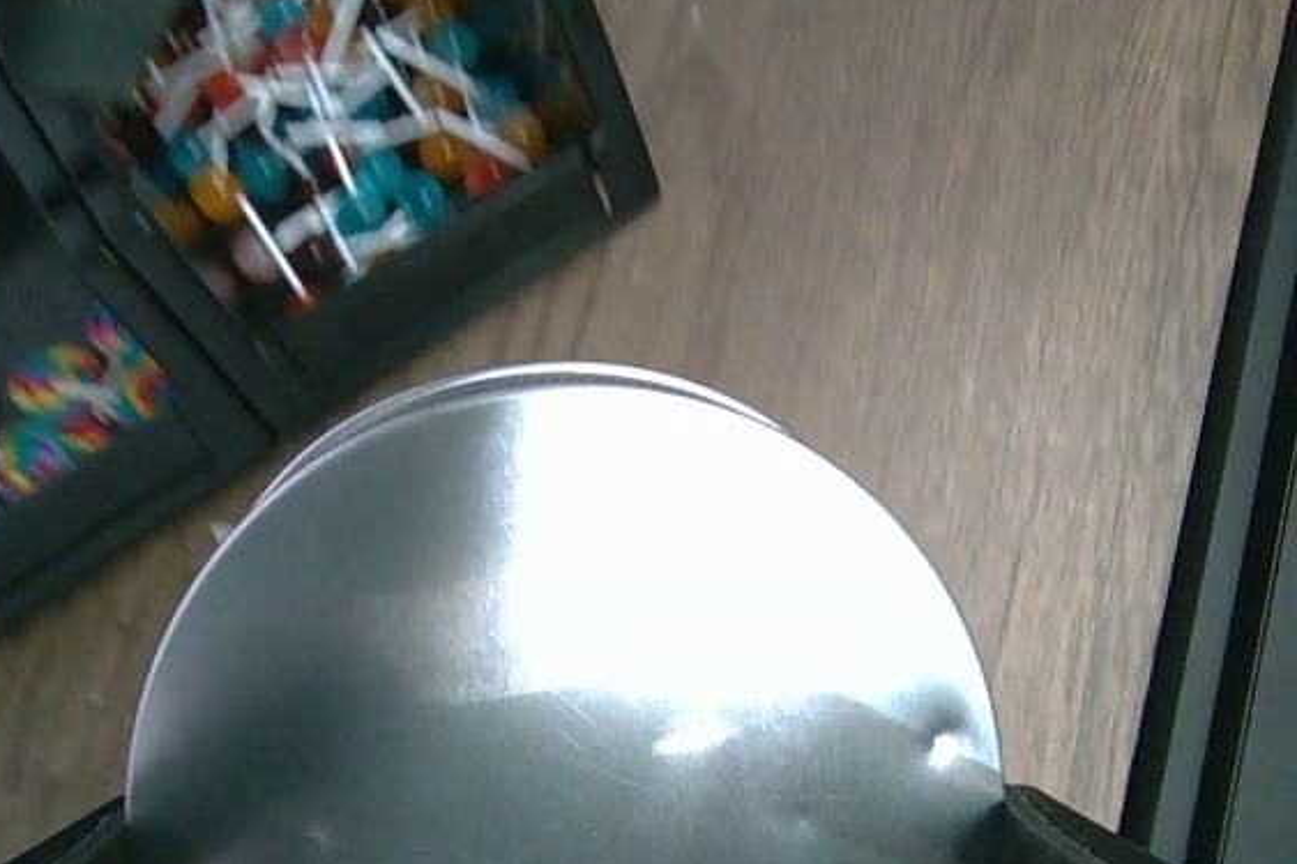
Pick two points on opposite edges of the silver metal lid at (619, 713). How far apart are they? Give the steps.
Real size ≈ 7.8 cm
Opposite edges: (141, 713), (991, 713)
Apparent size = 991 − 141 = 850 px
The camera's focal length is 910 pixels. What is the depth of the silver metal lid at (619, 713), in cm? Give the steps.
Distance from the camera = focal length × real size ÷ apparent size = 910 × 7.8 ÷ 850 = 8.4 cm
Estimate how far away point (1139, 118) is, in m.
0.267
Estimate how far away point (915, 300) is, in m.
0.263
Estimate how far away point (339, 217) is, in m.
0.263
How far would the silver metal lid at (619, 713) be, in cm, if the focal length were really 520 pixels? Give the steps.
Distance from the camera = focal length × real size ÷ apparent size = 520 × 7.8 ÷ 850 = 4.8 cm
